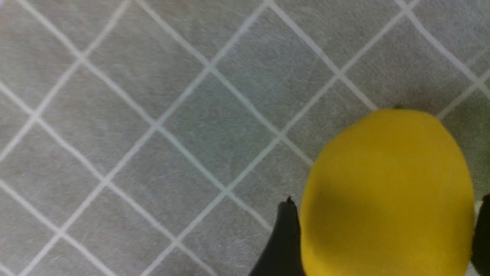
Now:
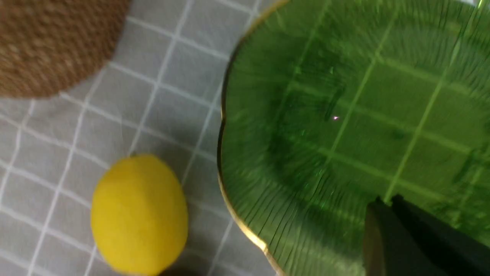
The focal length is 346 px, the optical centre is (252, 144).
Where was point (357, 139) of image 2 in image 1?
out of view
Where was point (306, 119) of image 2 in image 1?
out of view
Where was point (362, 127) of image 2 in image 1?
out of view
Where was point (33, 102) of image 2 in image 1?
out of view
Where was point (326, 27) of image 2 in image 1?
out of view
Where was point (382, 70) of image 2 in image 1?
out of view
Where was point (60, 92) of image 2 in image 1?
out of view
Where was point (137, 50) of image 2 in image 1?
out of view
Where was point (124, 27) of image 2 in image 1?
out of view
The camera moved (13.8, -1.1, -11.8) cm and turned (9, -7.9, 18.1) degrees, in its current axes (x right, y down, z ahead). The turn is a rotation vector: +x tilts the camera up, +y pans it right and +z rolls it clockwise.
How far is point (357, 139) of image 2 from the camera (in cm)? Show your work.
Match in image 1: out of view, so can't triangulate
Depth by eye ≈ 25.5 cm
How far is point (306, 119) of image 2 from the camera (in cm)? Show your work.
Match in image 1: out of view, so can't triangulate
Depth by eye ≈ 25.9 cm
